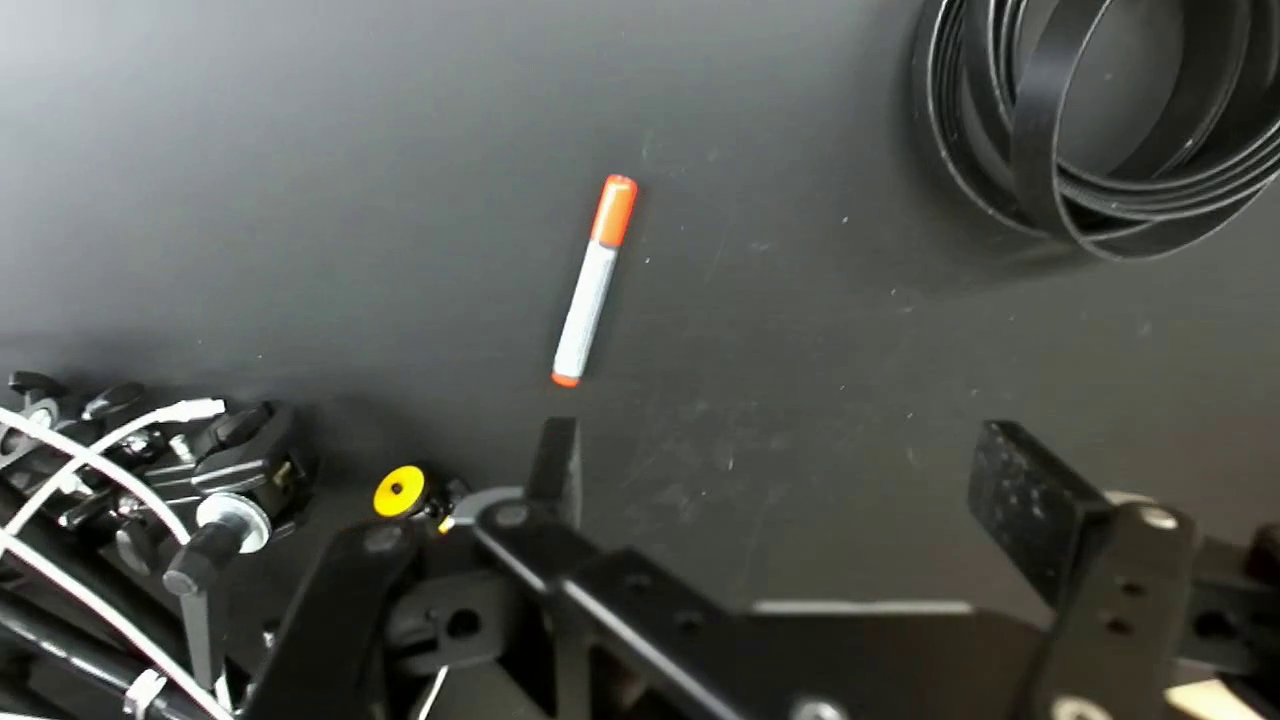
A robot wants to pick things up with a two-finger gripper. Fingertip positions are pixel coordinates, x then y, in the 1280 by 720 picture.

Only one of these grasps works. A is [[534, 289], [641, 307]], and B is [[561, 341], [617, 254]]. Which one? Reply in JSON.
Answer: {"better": "A", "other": "too_narrow"}

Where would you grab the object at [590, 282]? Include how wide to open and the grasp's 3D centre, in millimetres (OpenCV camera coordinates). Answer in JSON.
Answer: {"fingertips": [[559, 274], [626, 291]], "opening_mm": 41, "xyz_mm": [-30, -48, 436]}

